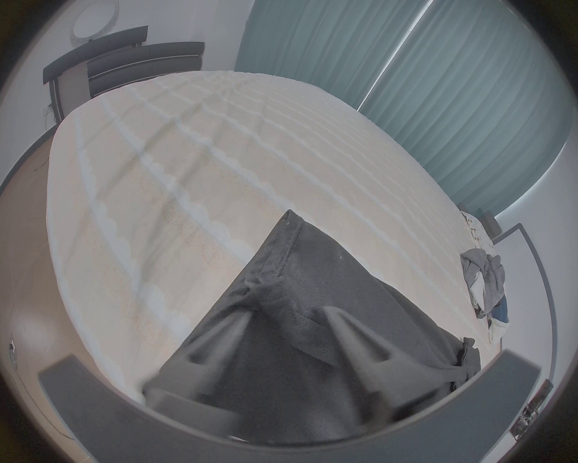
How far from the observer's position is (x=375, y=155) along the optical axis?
0.409 m

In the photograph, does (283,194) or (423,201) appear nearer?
(283,194)

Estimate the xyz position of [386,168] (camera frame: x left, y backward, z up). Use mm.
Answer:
(-291, -396, 188)

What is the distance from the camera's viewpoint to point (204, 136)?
0.627 ft

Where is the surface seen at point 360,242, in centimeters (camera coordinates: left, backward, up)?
(-9.4, -19.4, -1.5)

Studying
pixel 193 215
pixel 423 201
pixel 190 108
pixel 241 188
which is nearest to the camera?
pixel 193 215

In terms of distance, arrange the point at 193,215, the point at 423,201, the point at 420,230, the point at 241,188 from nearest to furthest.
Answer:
the point at 193,215 → the point at 241,188 → the point at 420,230 → the point at 423,201

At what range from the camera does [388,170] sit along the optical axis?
0.389 metres

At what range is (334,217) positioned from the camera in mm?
200

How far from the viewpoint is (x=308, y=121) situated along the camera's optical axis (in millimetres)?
348

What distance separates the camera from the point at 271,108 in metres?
0.320

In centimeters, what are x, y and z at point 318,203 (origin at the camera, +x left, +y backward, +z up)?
(-3.9, -20.2, 3.7)

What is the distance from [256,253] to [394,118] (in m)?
1.590

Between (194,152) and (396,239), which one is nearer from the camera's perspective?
(194,152)

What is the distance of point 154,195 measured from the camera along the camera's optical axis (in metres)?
0.125

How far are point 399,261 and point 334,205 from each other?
0.440 feet

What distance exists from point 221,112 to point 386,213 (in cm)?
36.6

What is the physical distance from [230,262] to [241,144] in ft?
0.584

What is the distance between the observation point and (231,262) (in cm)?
12.6

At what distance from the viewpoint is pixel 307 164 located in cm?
24.1

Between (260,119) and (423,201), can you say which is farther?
(423,201)

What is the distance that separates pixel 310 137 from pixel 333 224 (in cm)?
22.0

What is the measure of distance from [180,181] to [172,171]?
0.87 inches
